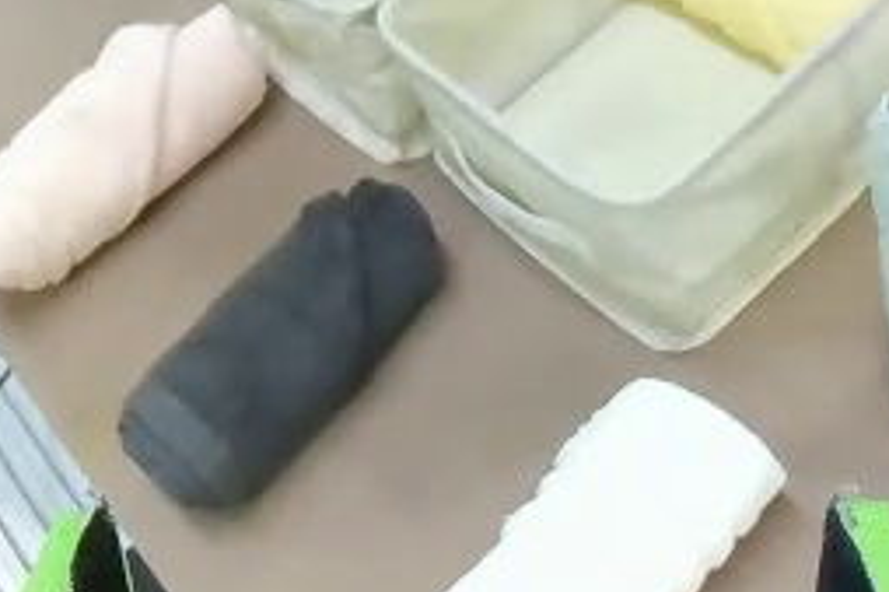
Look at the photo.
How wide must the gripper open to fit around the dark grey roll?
Close to 8.6cm.
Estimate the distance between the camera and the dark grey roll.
Close to 65.8cm.
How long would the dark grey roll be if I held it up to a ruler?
About 20.7cm.
